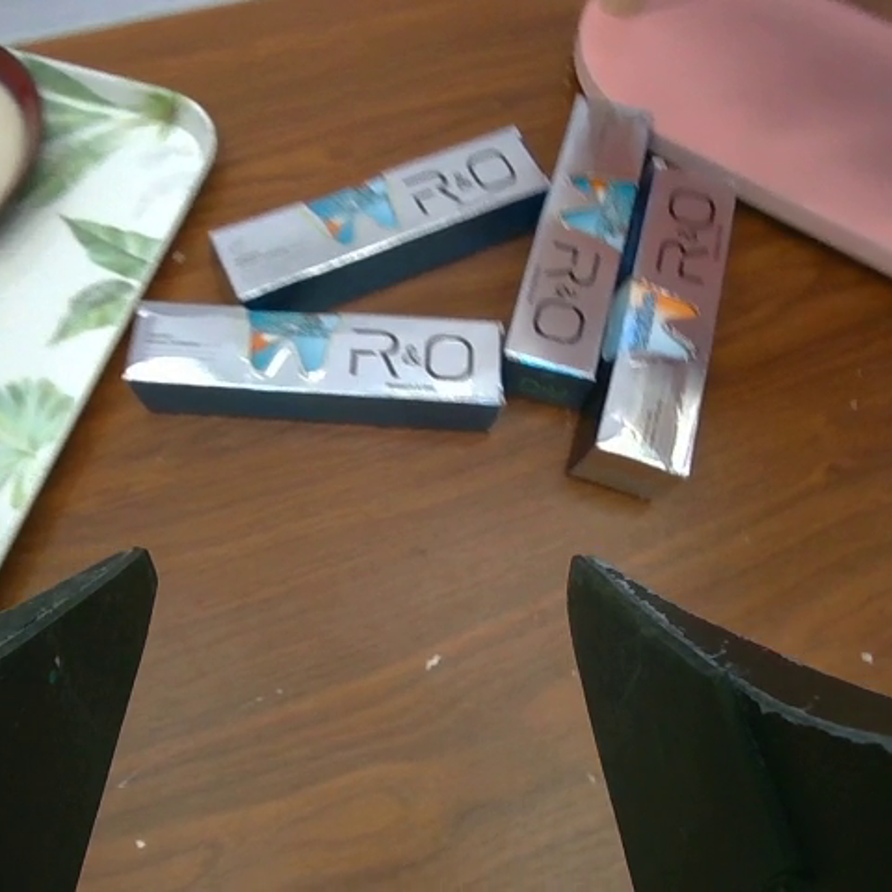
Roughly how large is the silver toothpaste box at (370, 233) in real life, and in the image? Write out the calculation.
Real size: about 18.6 cm
Endpoints: (230, 283), (544, 173)
Size in pixels = sqrt((544 - 230)^2 + (283 - 173)^2) = 333 px
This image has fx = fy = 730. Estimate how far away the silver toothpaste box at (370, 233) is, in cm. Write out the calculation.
Depth = focal length * real size / size in pixels = 730 * 18.6 / 333 = 40.8 cm
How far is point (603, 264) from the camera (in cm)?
38.6
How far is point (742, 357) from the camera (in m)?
0.413
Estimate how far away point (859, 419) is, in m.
0.401
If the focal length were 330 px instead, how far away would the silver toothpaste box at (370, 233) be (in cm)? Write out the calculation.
Depth = focal length * real size / size in pixels = 330 * 18.6 / 333 = 18.4 cm
